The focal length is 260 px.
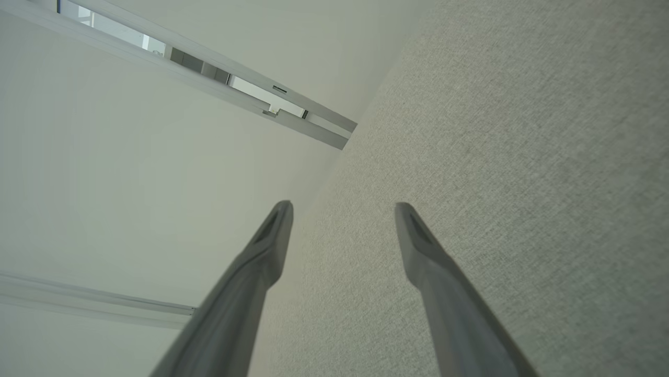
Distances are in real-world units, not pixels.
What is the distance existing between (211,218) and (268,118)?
1.367 feet

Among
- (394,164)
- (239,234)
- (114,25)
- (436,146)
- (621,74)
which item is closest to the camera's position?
(621,74)

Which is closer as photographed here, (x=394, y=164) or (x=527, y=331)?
(x=527, y=331)

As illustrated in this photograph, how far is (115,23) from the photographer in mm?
554

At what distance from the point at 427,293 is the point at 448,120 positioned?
18.2 centimetres

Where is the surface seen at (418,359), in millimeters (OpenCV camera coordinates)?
(57, 116, 172)

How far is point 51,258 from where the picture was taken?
34.98 inches

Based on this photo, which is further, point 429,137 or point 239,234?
point 239,234

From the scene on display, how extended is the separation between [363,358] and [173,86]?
2.351 feet

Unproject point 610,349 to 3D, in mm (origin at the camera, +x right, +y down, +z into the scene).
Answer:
(112, 65, 97)

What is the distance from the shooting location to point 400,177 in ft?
0.820

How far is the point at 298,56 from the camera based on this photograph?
0.620 metres

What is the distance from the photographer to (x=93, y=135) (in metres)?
0.675

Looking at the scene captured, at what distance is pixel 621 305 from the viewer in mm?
98

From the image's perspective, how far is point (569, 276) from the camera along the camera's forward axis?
11.6 centimetres

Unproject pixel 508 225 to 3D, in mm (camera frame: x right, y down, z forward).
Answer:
(101, 21, 148)

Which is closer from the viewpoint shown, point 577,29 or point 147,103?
point 577,29

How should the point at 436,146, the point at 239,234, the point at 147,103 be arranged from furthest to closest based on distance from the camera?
the point at 239,234 > the point at 147,103 > the point at 436,146

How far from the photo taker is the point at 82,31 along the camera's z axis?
1.772ft

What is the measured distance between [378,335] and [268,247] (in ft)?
0.563

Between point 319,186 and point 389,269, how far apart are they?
641mm

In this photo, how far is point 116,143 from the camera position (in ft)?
2.275

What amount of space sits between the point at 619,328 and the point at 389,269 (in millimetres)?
142
